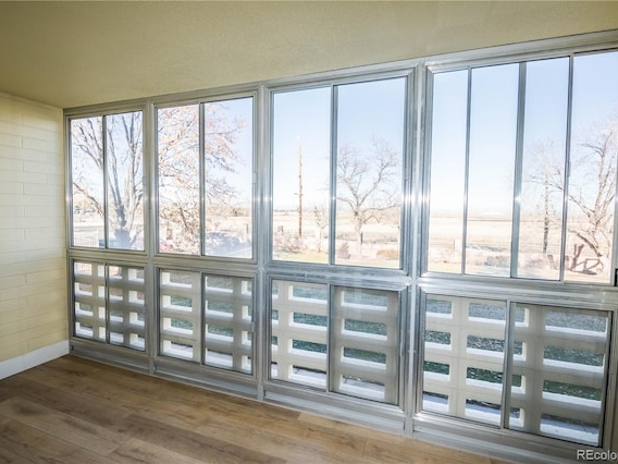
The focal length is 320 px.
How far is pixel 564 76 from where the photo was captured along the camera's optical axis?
2.02 meters

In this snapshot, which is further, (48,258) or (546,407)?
(48,258)

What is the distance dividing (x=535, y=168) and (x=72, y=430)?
12.1 ft

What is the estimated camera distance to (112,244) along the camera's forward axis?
3270 millimetres

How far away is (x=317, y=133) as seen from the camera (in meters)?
2.54

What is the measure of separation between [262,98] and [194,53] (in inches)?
24.8

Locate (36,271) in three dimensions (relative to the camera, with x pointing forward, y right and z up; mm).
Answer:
(3170, -2795, -408)

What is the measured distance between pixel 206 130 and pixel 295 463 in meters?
2.68

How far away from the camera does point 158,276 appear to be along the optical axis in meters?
3.06

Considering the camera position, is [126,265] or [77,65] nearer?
[77,65]

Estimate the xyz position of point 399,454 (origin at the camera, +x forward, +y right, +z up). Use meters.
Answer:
(2.14, 0.60, -1.48)

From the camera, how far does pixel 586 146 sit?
78.5 inches

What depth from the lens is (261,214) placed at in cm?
266

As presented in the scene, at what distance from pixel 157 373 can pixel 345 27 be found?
331 cm

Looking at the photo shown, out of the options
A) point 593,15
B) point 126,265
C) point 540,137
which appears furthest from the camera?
point 126,265

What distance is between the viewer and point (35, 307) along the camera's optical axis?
316cm

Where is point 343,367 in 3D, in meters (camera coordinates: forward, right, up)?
(2.52, 0.27, -1.07)

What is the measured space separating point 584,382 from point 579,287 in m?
0.61

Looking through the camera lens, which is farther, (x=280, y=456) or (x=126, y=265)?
(x=126, y=265)

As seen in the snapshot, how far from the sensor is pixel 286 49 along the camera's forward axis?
6.83 ft

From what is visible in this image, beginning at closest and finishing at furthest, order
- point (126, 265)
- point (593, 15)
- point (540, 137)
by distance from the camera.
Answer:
point (593, 15) → point (540, 137) → point (126, 265)

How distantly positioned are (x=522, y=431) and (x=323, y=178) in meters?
2.21

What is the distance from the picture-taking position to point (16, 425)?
2.30 metres
